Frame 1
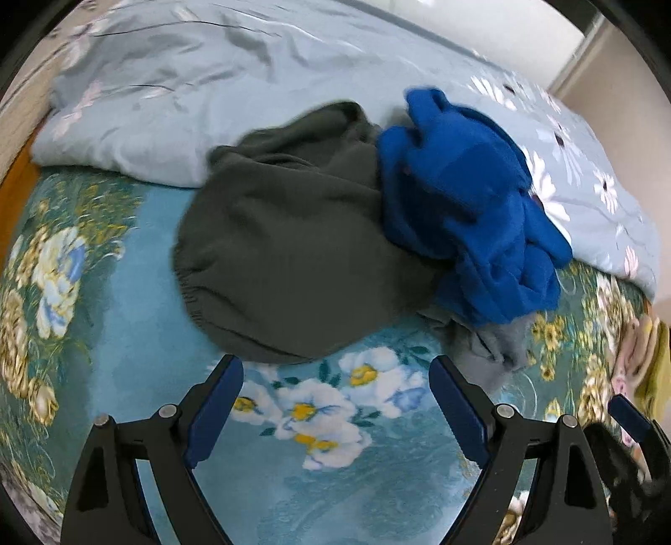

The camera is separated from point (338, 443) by twenty-five centimetres.
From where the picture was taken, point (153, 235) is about twenty-nine centimetres away.
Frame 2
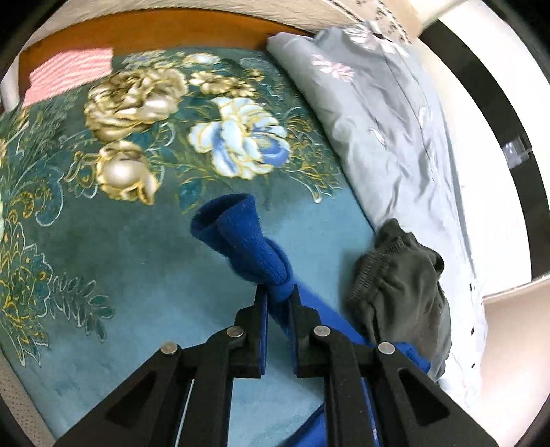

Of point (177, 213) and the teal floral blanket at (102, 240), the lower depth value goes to the teal floral blanket at (102, 240).
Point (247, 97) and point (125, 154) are twenty-eight centimetres apart.
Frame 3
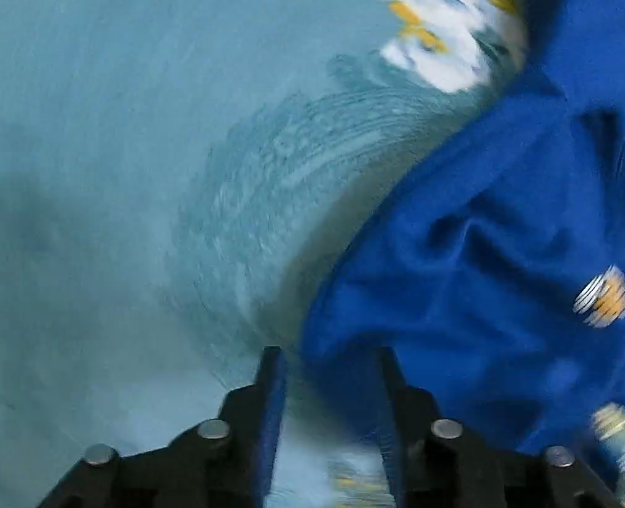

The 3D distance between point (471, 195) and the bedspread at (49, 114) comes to twenty-two centimetres.
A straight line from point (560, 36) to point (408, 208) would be sixteen centimetres long.
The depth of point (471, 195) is eighteen centimetres.
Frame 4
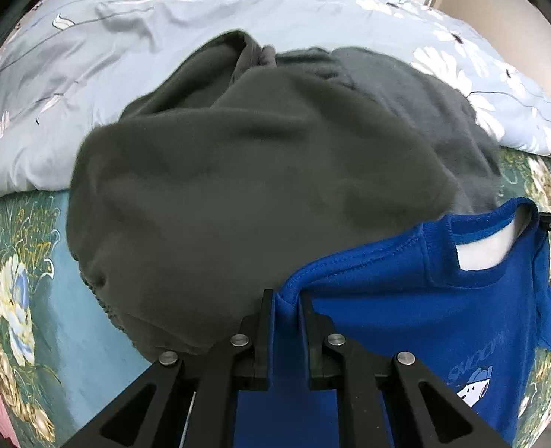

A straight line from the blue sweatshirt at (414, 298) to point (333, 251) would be six centimetres long.
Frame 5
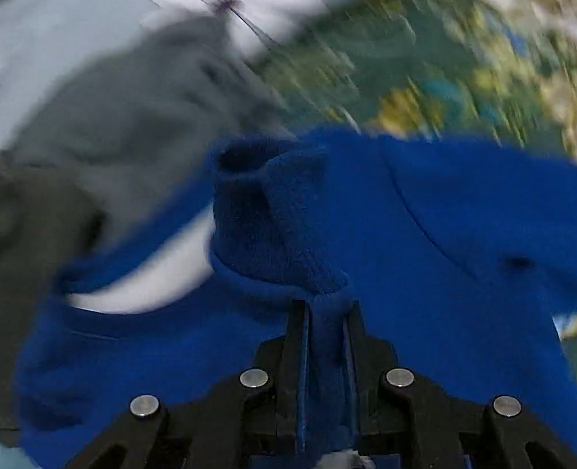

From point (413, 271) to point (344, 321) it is ten centimetres.
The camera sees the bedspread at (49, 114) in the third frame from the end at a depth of fifteen centimetres.
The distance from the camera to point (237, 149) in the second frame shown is thirty-three centimetres.
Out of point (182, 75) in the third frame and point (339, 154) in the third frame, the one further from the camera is point (339, 154) in the third frame.
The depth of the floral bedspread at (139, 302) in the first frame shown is twenty-seven centimetres.
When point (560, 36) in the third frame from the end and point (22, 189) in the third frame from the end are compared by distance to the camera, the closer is point (22, 189) in the third frame from the end.
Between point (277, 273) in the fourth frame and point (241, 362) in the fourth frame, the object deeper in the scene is point (277, 273) in the fourth frame.
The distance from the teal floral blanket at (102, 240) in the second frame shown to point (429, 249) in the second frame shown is fifty-four centimetres.
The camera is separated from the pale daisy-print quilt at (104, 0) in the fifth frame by forty-one centimetres.
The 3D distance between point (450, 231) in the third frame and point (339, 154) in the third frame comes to seven centimetres.
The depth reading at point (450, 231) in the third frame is eighteen centimetres.
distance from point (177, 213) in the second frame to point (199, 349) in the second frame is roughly twenty-two centimetres
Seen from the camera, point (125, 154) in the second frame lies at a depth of twenty-four centimetres.
